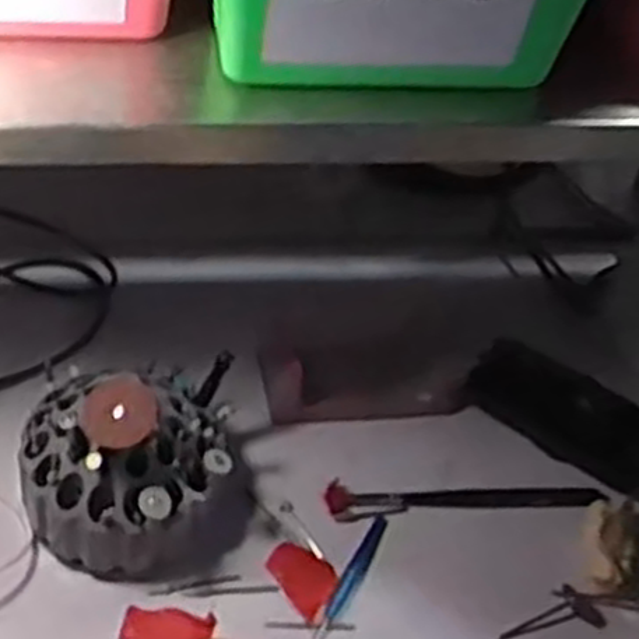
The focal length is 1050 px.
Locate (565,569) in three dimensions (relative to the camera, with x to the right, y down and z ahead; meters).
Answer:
(0.128, 0.132, 0.580)

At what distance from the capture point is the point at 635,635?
0.569 metres

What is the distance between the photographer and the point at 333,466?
61.8cm

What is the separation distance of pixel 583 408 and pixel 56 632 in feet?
1.069

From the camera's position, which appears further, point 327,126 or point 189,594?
point 189,594

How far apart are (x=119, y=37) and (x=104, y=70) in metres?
0.016

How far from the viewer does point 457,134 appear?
443 millimetres

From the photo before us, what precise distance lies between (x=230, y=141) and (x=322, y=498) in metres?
0.242

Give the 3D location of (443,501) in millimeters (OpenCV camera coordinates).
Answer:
(68, 101, 601)

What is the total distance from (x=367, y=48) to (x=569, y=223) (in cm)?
50.7

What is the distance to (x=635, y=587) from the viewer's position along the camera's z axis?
1.931 ft

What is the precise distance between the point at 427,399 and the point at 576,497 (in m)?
0.099

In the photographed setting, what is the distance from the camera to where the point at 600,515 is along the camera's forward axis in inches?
23.41

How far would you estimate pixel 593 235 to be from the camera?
0.874m

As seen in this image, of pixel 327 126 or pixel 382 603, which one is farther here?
pixel 382 603

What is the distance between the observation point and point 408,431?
0.638 metres

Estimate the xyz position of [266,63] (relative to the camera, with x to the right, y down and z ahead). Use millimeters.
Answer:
(-21, -100, 407)

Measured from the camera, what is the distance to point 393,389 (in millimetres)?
646

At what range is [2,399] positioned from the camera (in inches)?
23.63
